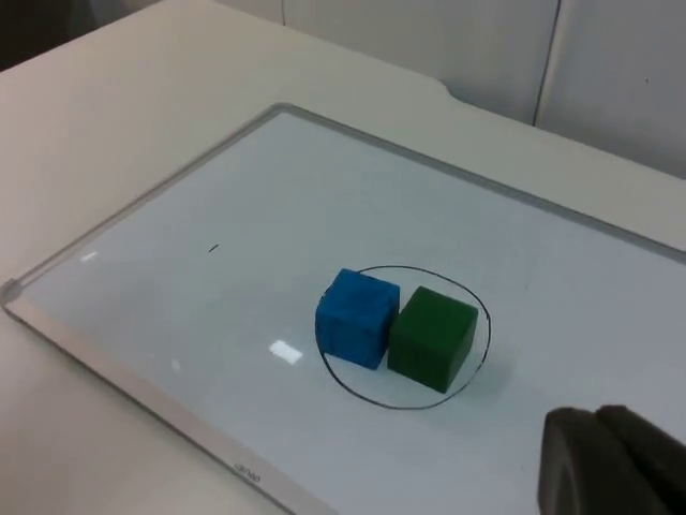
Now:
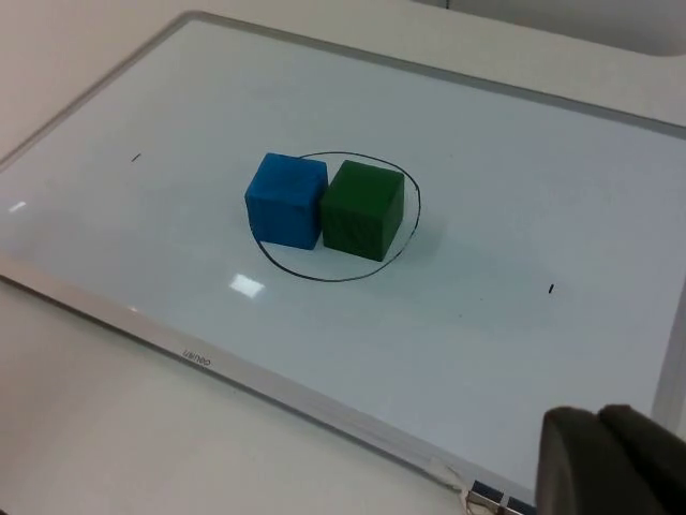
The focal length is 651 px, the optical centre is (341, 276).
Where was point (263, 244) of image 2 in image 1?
[326, 356]
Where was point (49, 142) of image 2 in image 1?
[134, 221]
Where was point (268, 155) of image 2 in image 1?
[343, 270]
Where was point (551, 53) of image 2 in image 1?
[636, 188]
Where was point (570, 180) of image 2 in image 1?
[648, 331]
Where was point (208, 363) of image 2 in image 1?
[257, 479]
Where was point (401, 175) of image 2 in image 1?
[475, 309]
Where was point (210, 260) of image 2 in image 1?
[272, 366]
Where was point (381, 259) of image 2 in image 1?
[444, 390]
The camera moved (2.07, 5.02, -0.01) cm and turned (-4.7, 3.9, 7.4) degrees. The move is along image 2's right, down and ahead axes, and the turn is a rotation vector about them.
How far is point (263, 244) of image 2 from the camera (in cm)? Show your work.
Match in image 1: (326, 356)
Lens distortion: small
Without the rotation = (326, 356) rotated by (4.7, -3.9, -7.4) degrees = (289, 307)
Disparity in y = 307 - 244 = 63 px
Pixels from centre = 307 - 276 = 31 px
Depth = (focal length * move down - pixels from centre * move ahead) / disparity = (651 * 5.02 - 31 * (-0.01)) / 63 = (3268.02 - (-0.31)) / 63 = 3268.33 / 63 = 51.9 cm
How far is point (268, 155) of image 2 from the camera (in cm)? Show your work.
Match in image 1: (343, 270)
Lens distortion: small
Without the rotation = (343, 270) rotated by (4.7, -3.9, -7.4) degrees = (294, 219)
Disparity in y = 219 - 155 = 64 px
Pixels from centre = 219 - 276 = -57 px
Depth = (focal length * move down - pixels from centre * move ahead) / disparity = (651 * 5.02 - (-57) * (-0.01)) / 64 = (3268.02 - 0.57) / 64 = 3267.45 / 64 = 51.1 cm
